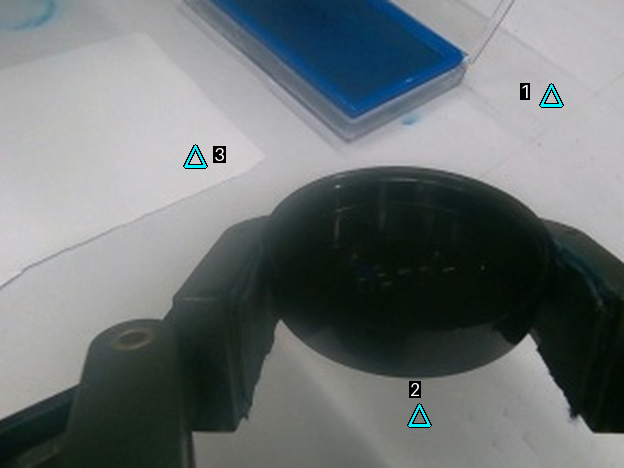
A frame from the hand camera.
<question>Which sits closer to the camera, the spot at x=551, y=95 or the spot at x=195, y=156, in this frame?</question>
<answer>The spot at x=195, y=156 is nearer the lens.</answer>
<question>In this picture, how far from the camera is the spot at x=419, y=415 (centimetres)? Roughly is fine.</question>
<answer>Its depth is about 15 cm.</answer>
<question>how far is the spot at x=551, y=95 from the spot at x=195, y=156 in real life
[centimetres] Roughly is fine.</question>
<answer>Somewhere around 20 cm.</answer>
